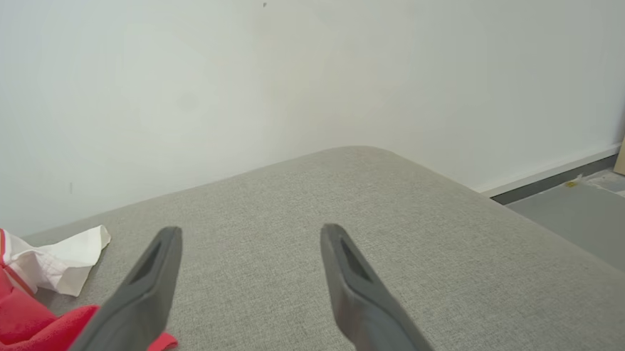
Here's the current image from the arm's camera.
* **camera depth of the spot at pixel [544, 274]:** 10.1 inches
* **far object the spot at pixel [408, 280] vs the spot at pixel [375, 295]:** The spot at pixel [408, 280]
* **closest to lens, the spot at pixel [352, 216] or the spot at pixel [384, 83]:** The spot at pixel [352, 216]
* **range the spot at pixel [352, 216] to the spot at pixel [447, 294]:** 4.7 inches
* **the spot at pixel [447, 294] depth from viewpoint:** 9.6 inches
